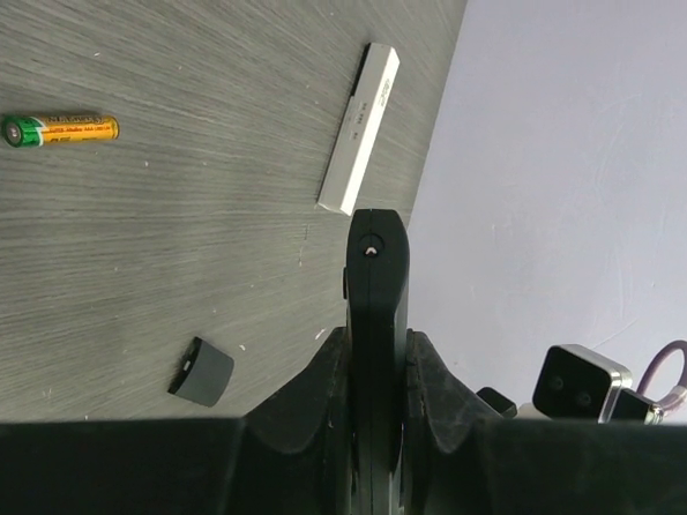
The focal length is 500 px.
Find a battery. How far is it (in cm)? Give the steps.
Pixel: (28, 129)
Endpoints: (2, 131), (118, 130)
Apparent size = √((118 - 2)² + (131 - 130)²) = 116 px
Real size ≈ 4.2 cm
Depth = focal length × real size / apparent size = 500 × 4.2 / 116 = 18.1 cm
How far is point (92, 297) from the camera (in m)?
0.23
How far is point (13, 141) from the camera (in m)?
0.17
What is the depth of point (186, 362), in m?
0.32
